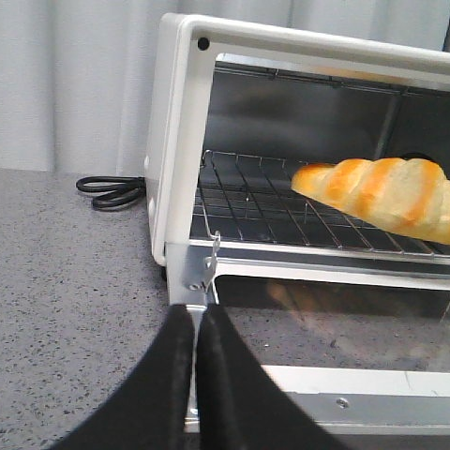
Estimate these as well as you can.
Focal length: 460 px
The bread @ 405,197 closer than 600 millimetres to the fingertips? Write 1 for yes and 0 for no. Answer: 1
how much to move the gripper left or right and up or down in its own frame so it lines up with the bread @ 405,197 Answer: right: 148 millimetres, then down: 36 millimetres
